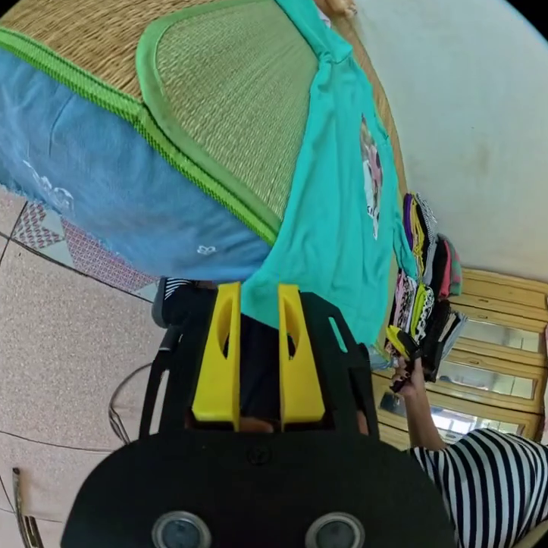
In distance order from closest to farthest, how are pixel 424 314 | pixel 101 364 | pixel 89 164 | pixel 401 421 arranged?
pixel 89 164 < pixel 101 364 < pixel 424 314 < pixel 401 421

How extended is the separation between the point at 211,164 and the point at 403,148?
1655 millimetres

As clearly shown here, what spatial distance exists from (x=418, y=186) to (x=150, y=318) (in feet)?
6.897

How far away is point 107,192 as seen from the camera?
185 mm

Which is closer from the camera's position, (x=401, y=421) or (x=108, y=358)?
(x=108, y=358)

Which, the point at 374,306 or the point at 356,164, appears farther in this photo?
the point at 374,306

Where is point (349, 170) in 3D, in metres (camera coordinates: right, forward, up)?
(0.178, 0.460, 0.244)

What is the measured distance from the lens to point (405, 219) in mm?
1352

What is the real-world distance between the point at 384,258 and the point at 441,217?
58.80 inches

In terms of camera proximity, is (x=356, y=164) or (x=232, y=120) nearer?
(x=232, y=120)

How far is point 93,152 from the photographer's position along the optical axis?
13.7 cm

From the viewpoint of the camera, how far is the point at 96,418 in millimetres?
640

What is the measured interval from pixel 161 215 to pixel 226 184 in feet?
0.296

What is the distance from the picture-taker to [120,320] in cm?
75.7

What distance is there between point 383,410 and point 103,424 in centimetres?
259.4

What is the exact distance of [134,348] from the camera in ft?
2.677

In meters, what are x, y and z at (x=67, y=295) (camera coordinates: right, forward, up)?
(-0.784, 0.568, -0.062)

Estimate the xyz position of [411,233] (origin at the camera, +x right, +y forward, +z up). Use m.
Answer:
(0.949, 1.298, 0.292)

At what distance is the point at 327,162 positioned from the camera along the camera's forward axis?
367 millimetres

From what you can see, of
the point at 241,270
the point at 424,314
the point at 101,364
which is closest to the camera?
the point at 241,270

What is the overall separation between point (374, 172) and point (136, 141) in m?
0.747

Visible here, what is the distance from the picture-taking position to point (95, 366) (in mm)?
663

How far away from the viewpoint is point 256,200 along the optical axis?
0.251 m
